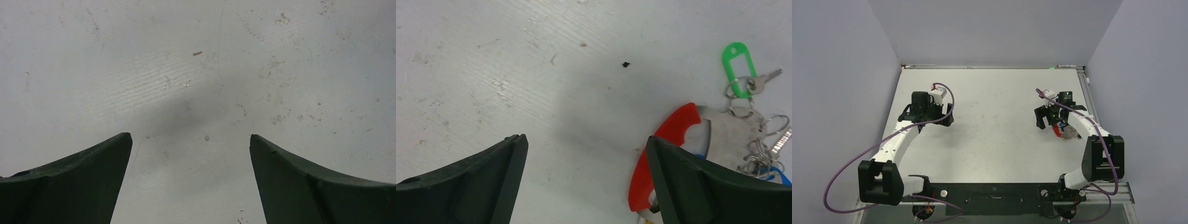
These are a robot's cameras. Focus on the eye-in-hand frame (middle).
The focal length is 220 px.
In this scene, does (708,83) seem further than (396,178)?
No

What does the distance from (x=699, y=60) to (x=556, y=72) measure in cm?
12.2

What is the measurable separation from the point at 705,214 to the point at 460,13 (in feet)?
0.726

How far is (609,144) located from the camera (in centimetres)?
21.0

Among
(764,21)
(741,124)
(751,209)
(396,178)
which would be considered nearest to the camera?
(751,209)

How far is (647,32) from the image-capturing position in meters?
0.185

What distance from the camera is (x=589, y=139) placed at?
0.209 meters

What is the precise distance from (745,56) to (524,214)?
10.11 inches

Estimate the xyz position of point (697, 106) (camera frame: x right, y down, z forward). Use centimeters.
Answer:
(9.2, -0.5, 19.8)

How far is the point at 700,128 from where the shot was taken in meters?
0.204

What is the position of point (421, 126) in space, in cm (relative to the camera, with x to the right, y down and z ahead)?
(-16.7, 1.4, 21.0)

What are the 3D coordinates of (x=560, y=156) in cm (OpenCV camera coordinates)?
(-3.3, 4.3, 21.4)

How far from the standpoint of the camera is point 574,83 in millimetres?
197

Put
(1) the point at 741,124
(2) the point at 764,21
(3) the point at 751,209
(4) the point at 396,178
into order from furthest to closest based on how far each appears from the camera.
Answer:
(4) the point at 396,178, (1) the point at 741,124, (2) the point at 764,21, (3) the point at 751,209

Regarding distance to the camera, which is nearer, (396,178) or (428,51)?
(428,51)

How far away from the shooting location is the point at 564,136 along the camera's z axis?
209mm

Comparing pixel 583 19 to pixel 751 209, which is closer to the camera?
pixel 751 209

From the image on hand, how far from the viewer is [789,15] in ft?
0.589

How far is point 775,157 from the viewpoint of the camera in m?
0.209

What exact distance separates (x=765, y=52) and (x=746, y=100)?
0.042 metres

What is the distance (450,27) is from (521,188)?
0.162m

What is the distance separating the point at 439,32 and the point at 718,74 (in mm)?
244

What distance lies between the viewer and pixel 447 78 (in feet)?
0.652
